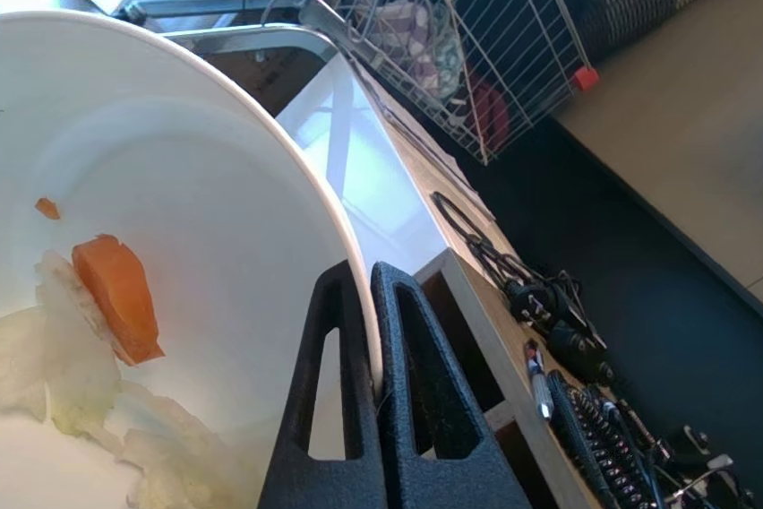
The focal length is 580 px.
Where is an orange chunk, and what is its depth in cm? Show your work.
Location: (108, 268)
Endpoints: (94, 238), (153, 357)
Size in pixels = sqrt((153 - 94)^2 + (357 - 238)^2) = 133 px
Real size: about 3.6 cm
Depth = focal length * real size / size in pixels = 580 * 3.6 / 133 = 15.7 cm
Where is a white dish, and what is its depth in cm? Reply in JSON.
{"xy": [5, 120], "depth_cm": 13.0}
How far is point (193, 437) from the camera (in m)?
0.165
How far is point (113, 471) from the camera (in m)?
0.159
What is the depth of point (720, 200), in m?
0.826
